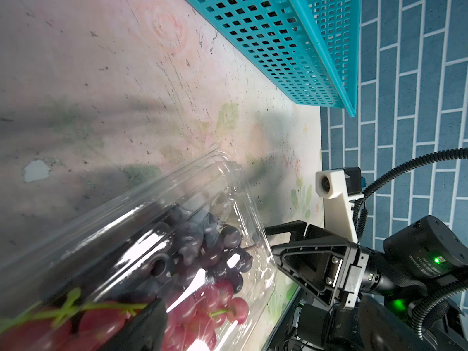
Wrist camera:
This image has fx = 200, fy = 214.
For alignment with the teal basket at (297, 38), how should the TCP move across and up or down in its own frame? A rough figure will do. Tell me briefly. Go 3 cm right and 12 cm up.
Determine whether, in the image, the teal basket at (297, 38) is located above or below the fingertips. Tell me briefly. The teal basket at (297, 38) appears above the fingertips in the image.
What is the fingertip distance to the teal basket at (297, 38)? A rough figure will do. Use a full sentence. Measured from the fingertips, the teal basket at (297, 38) is 21 cm away.
